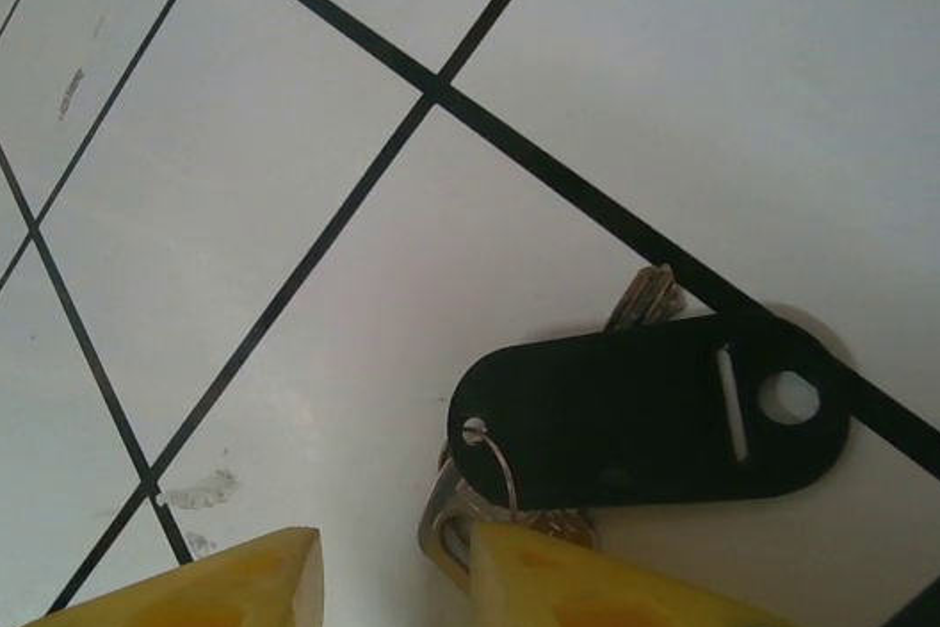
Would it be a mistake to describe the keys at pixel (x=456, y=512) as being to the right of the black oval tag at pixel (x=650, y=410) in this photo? yes
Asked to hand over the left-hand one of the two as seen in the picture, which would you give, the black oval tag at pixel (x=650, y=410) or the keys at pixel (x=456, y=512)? the keys
